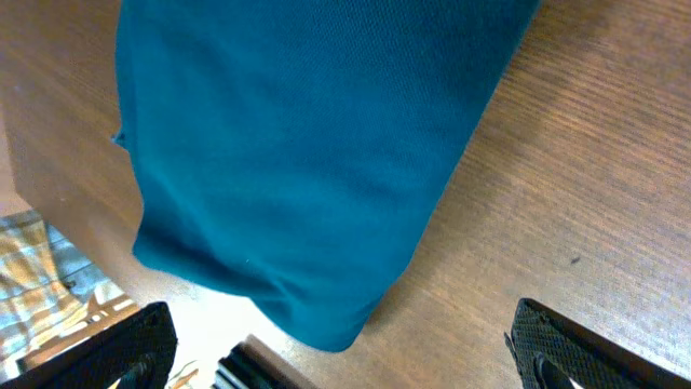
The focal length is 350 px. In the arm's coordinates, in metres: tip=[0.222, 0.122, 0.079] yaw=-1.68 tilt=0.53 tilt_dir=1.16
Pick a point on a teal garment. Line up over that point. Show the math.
Teal garment: at (303, 103)
Where the gripper would land: (414, 241)
Error right in the picture ~ -0.042 m
Error up in the picture ~ 0.054 m
Picture right, in the arm's axes = (cos(yaw), sin(yaw)) = (cos(-1.68), sin(-1.68)) = (-0.109, -0.994)
Picture up, in the arm's axes = (-sin(yaw), cos(yaw)) = (0.994, -0.109)
Move = error right * picture right + error up * picture up = -0.042 * (-0.109, -0.994) + 0.054 * (0.994, -0.109) = (0.058, 0.036) m
Target = tip + move = (0.222, 0.122) + (0.058, 0.036) = (0.280, 0.158) m
Distance to move = sqrt(0.058**2 + 0.036**2) = 0.068 m
Lined up to begin with (within 0.02 m)? 0.068 >= 0.02, so no
